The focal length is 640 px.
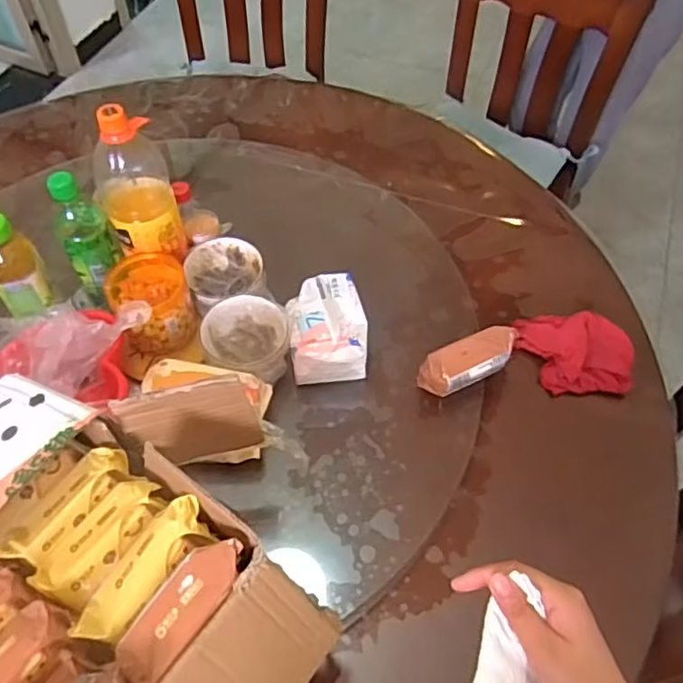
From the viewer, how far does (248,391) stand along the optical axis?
2.504 ft

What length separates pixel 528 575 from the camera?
413 millimetres

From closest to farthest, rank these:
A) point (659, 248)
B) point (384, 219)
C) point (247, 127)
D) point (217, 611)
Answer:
point (217, 611) → point (384, 219) → point (247, 127) → point (659, 248)

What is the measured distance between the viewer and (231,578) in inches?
20.12

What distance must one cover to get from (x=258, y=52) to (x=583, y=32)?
2.760ft

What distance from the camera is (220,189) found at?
3.583 ft

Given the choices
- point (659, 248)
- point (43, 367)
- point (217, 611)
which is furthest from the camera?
point (659, 248)

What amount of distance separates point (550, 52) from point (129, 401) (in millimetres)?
1399

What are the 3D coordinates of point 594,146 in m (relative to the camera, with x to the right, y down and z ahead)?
(0.635, -0.488, 1.592)

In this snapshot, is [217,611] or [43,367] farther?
[43,367]

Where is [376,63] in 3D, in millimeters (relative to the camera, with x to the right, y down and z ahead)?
(144, -1154, 2640)

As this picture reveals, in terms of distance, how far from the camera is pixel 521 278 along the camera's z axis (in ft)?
3.18

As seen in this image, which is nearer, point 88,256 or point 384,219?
point 88,256

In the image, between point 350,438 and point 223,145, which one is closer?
point 350,438

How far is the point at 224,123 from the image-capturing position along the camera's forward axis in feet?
3.89

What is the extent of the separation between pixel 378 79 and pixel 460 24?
3.526 ft

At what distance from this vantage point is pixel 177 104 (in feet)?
4.05

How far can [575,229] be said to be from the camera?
1.05m

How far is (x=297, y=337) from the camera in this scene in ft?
2.65

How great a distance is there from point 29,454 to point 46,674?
17.4cm

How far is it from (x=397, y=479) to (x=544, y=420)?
0.743 feet

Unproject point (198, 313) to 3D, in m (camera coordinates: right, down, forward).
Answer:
(-0.192, -0.038, 0.851)

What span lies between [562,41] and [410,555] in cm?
129.2
